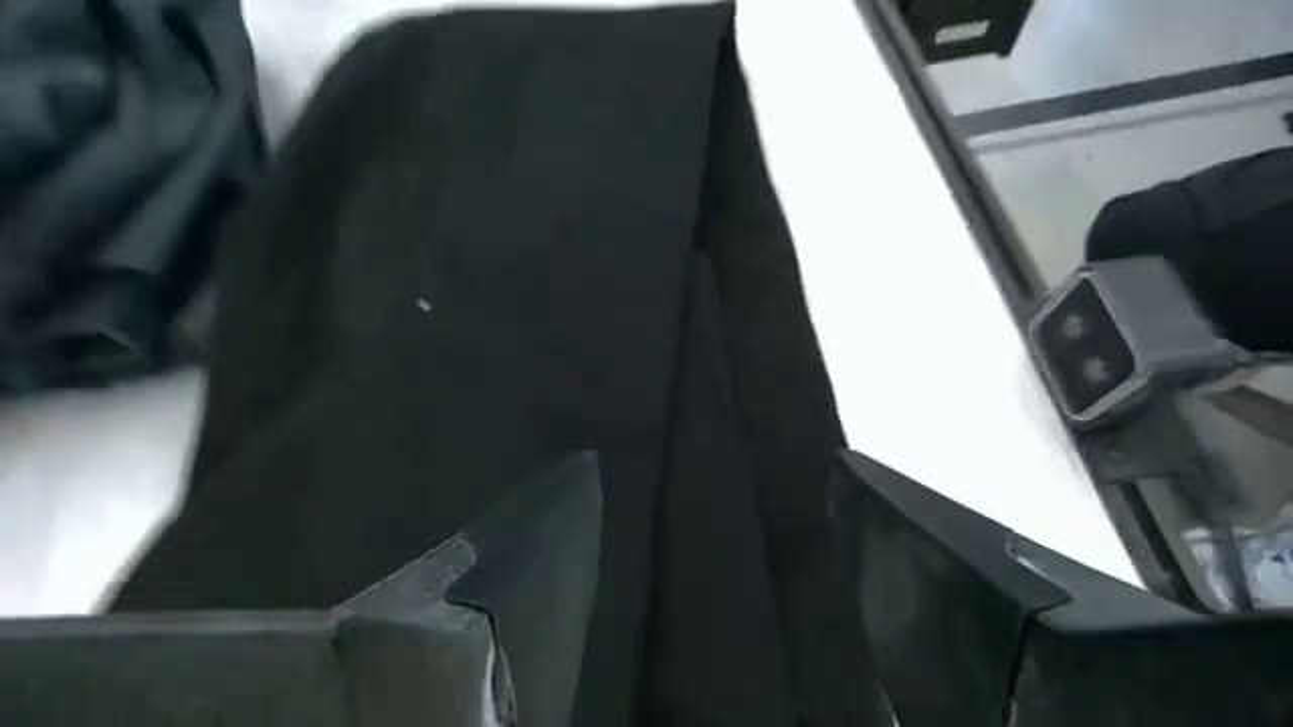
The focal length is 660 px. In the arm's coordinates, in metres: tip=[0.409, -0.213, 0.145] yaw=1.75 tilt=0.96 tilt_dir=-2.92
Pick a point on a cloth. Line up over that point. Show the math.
Cloth: pixel (708, 406)
Where the gripper would land: (707, 642)
Error right in the image ≈ 0.005 m
Error up in the image ≈ 0.081 m
Image right, in the arm's axes = (cos(yaw), sin(yaw)) = (cos(1.75), sin(1.75)) = (-0.178, 0.984)
Image up, in the arm's axes = (-sin(yaw), cos(yaw)) = (-0.984, -0.178)
Move = error right · image right + error up · image up = 0.005 · (-0.178, 0.984) + 0.081 · (-0.984, -0.178) = (-0.081, -0.009) m
Target = tip + move = (0.409, -0.213) + (-0.081, -0.009) = (0.328, -0.222) m
Distance to move = √((-0.081)² + (-0.009)²) = 0.081 m
Lined up to begin with (within 0.02 m)? 0.081 ≥ 0.02, so no
